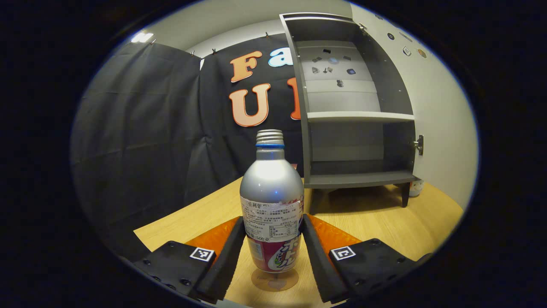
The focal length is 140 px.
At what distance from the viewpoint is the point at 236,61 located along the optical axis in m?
0.810

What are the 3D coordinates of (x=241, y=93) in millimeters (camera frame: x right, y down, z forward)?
(-210, -471, 815)

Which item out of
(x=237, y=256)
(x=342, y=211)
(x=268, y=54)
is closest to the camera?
(x=237, y=256)

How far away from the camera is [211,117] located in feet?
2.969

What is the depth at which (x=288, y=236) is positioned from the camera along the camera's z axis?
0.341 feet

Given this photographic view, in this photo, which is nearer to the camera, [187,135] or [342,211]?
[342,211]

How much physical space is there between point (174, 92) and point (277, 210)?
40.89 inches

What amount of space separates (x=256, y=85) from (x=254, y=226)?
2.978 feet

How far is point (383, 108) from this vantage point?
1.387 ft

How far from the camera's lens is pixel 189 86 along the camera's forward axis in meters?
0.772

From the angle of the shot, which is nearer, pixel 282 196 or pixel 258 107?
pixel 282 196

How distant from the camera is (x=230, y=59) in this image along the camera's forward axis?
0.822 m

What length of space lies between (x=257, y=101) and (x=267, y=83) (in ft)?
0.511

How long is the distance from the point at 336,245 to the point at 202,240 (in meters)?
0.107

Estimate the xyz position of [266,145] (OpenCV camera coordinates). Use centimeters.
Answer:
(-0.5, -0.9, 11.5)

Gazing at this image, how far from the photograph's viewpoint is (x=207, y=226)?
33.4cm

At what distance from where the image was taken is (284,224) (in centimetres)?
10.2

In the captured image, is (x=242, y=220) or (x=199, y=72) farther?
(x=199, y=72)

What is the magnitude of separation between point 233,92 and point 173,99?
0.438m

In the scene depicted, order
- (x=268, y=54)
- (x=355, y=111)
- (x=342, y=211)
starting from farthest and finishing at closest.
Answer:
1. (x=268, y=54)
2. (x=342, y=211)
3. (x=355, y=111)

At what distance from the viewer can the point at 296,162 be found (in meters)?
0.777

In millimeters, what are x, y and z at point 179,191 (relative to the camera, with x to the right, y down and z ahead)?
(-603, 265, 707)
